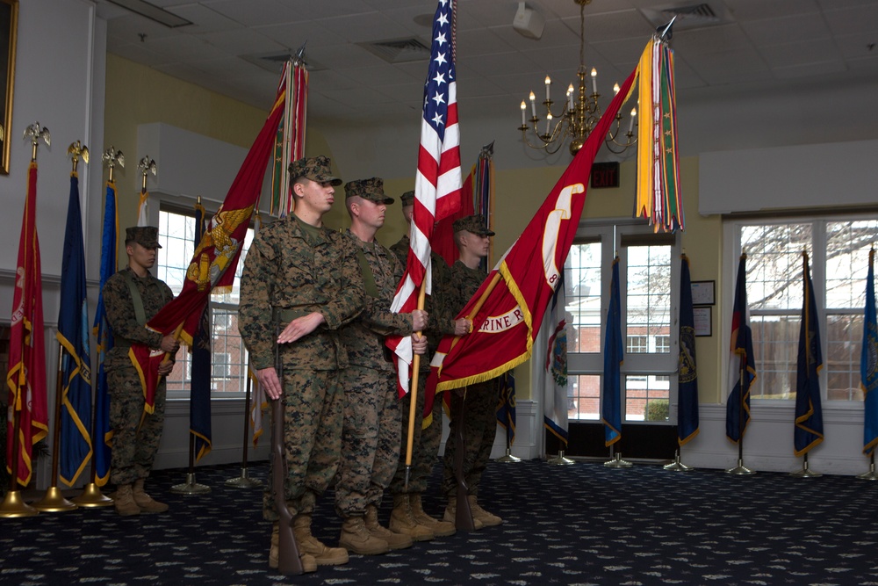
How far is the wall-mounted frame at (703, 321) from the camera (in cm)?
846.1
